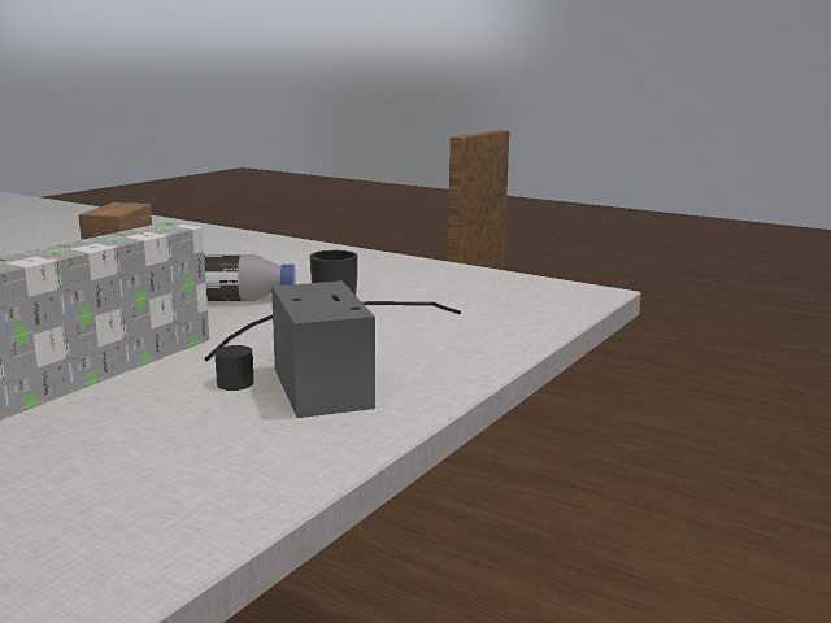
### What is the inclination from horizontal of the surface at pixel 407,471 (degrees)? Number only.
90

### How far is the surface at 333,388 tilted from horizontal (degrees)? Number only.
90

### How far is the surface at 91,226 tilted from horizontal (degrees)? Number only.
90

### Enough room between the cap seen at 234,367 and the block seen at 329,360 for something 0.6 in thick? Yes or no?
Yes

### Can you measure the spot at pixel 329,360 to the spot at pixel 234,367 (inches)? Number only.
3.8

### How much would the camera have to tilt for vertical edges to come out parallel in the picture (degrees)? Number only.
17

